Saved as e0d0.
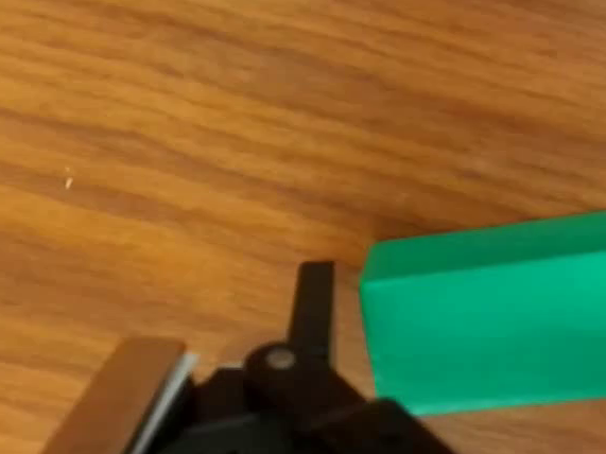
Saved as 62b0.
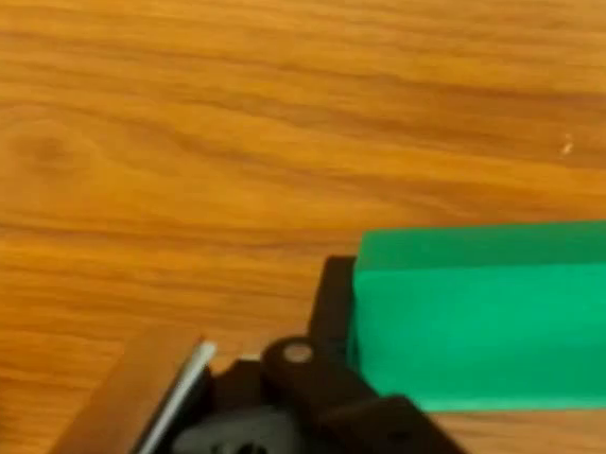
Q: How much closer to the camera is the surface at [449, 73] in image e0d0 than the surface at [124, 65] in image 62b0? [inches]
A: 2 in
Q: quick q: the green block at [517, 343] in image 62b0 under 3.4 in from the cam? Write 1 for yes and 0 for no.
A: 0
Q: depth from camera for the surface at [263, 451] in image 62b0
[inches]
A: approx. 5 in
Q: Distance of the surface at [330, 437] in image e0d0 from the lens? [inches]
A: approx. 4 in
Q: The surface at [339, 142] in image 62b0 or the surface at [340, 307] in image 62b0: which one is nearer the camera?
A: the surface at [340, 307] in image 62b0
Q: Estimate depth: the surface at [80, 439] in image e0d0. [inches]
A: approx. 4 in
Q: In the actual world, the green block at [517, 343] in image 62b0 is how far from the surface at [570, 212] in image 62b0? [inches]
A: approx. 3 in
